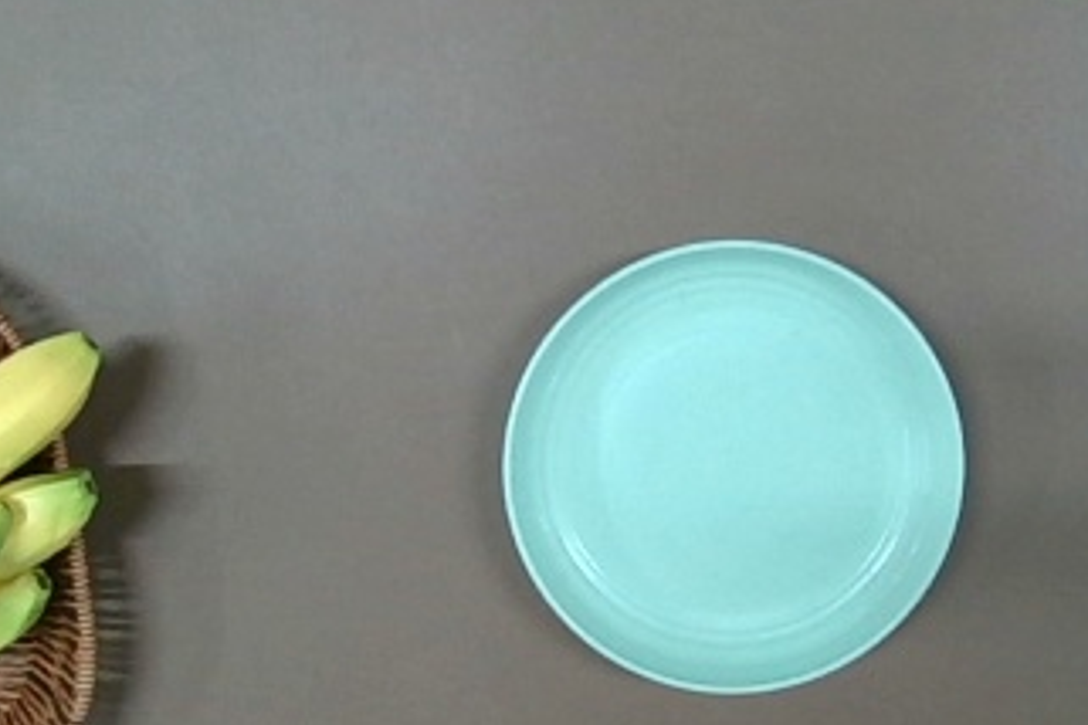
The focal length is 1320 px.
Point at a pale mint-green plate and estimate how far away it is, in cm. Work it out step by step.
Pixel: (733, 435)
Endpoints: (506, 467), (964, 467)
Apparent span = 964 - 506 = 458 px
Actual span: about 19.8 cm
Distance = focal length * actual span / apparent span = 1320 * 19.8 / 458 = 57.1 cm
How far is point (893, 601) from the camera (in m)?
0.580
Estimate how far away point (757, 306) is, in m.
0.578
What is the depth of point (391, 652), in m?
0.608
